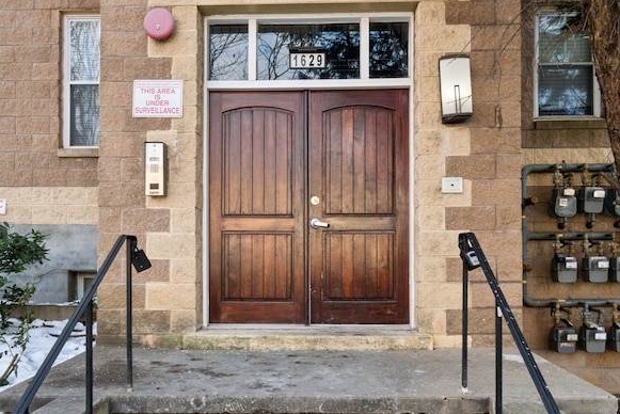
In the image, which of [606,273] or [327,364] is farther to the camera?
[606,273]

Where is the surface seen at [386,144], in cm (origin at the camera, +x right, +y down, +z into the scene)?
(71, -58, 471)

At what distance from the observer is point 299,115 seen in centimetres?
472

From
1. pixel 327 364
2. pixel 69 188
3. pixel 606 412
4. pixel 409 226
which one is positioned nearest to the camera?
pixel 606 412

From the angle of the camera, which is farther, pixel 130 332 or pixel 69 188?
pixel 69 188

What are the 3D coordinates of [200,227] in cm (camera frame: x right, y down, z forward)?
(-100, 19, 459)

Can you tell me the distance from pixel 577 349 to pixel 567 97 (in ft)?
8.51

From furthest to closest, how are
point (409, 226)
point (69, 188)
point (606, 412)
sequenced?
1. point (69, 188)
2. point (409, 226)
3. point (606, 412)

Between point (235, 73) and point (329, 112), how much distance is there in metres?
0.97

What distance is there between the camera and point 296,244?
468 centimetres

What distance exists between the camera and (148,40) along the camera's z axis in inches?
178

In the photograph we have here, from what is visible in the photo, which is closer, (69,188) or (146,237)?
(146,237)

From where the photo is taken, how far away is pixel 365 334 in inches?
172

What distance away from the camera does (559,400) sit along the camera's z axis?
3.12 meters

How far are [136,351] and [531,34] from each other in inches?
191

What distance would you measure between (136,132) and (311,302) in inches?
86.8

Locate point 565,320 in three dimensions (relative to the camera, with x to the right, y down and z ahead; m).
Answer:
(2.51, 1.12, 4.98)

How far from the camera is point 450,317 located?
438 centimetres

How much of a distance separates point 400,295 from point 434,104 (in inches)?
69.0

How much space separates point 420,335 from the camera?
14.3 feet

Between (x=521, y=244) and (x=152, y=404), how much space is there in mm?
3242

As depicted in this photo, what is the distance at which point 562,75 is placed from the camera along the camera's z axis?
534 cm

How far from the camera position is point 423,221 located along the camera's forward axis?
4.43 metres
